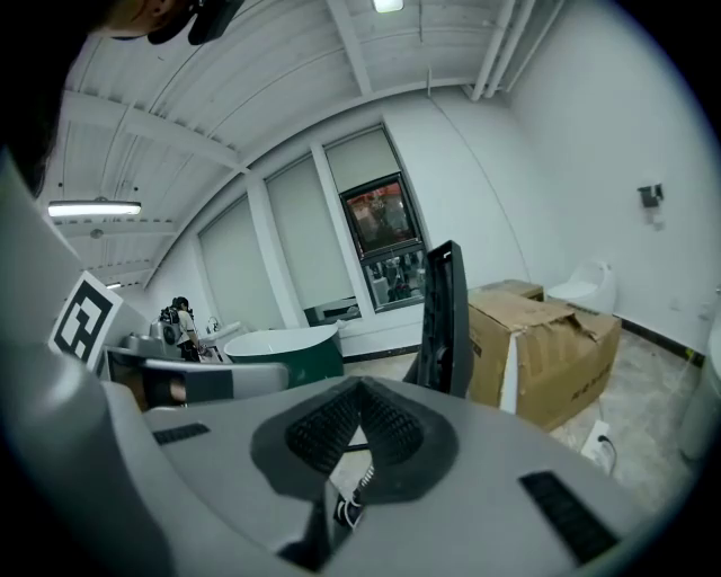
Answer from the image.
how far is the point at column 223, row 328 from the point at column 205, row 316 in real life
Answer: Roughly 2.2 feet.
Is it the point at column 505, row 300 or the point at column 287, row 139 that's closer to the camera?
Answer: The point at column 505, row 300.
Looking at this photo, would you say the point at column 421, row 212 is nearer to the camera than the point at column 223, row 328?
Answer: Yes.
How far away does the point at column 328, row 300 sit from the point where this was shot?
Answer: Roughly 6.3 feet.
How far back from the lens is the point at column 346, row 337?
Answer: Roughly 6.1 feet.
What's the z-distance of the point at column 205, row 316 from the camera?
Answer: Roughly 7.5 feet.
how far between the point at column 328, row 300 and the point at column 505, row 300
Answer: Roughly 5.4 feet.
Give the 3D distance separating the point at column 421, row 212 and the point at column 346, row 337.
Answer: Roughly 4.9 feet.
